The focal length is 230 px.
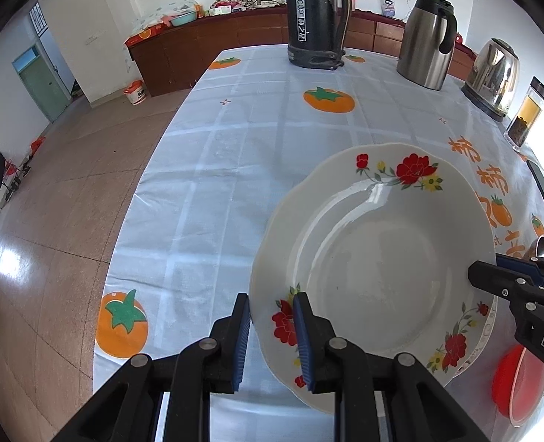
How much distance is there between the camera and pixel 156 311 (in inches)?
7.99

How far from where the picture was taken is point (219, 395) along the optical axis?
158 mm

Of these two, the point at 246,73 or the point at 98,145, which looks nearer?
the point at 246,73

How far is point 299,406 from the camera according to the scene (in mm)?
149

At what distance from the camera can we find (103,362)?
0.567 feet

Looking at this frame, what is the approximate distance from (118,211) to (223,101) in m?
1.43

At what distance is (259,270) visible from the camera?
117 mm

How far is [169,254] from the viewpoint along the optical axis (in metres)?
0.23

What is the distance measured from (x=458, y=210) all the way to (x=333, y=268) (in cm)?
9.9

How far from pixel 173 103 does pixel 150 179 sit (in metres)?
2.29

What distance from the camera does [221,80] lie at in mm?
433

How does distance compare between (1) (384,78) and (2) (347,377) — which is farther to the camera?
(1) (384,78)

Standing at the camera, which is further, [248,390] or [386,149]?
[248,390]

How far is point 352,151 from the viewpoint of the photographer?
118 millimetres

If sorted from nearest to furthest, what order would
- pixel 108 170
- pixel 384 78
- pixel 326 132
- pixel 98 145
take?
pixel 326 132, pixel 384 78, pixel 108 170, pixel 98 145

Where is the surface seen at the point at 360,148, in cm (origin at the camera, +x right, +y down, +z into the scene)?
(5.0, -4.2, 11.8)

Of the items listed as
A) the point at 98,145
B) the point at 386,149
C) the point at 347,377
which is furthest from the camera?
the point at 98,145

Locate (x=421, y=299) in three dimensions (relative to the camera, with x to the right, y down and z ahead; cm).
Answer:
(10.5, 5.2, 12.8)

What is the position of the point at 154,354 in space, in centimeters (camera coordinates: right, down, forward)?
(-11.9, 13.2, 17.9)

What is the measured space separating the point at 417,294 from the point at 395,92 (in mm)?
431

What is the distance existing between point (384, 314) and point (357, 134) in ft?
0.85

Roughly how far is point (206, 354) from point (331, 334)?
0.05m

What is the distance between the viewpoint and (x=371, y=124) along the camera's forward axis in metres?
0.31
